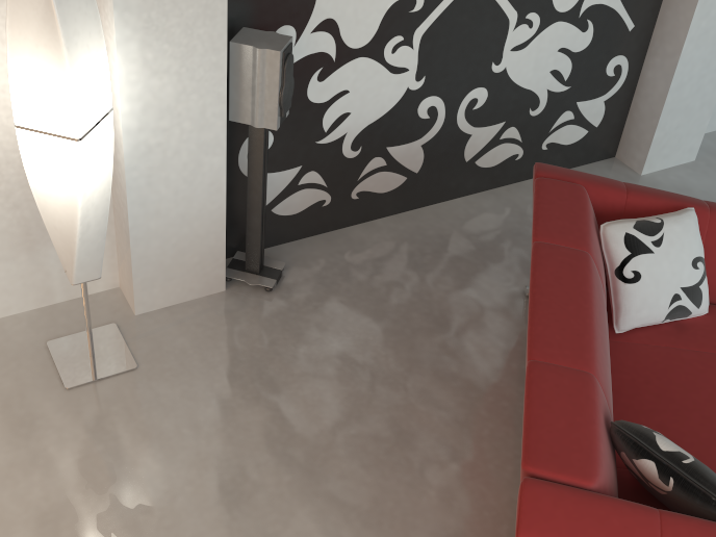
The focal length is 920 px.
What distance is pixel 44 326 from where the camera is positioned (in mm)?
3646

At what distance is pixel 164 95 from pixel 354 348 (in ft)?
4.10

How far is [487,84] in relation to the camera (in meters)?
4.28

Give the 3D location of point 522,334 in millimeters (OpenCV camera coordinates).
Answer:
(684, 274, 3882)

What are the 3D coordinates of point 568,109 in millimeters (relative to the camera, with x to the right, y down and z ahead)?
(1059, -799, 4679)

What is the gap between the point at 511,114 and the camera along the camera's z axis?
4488mm

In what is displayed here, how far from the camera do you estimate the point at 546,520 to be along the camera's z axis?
7.45 ft

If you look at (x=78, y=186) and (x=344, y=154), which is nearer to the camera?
(x=78, y=186)

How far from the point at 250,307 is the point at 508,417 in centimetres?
114

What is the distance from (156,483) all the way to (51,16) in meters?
1.55

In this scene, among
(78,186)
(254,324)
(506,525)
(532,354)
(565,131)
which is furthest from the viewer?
(565,131)

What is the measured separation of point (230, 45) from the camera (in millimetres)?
3298

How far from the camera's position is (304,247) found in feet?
13.8

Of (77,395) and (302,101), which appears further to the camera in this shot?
(302,101)

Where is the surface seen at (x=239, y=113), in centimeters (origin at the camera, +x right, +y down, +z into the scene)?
(-45, -58, 346)

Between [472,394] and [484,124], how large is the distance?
1.46m

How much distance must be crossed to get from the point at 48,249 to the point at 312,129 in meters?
1.19

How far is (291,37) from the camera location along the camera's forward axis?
336 cm

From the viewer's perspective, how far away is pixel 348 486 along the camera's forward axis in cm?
318

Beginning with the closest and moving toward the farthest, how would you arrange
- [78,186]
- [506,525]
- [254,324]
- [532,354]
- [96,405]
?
[532,354] < [78,186] < [506,525] < [96,405] < [254,324]

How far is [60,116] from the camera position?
108 inches

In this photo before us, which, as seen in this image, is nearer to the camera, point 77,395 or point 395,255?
point 77,395

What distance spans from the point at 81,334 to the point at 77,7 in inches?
57.0
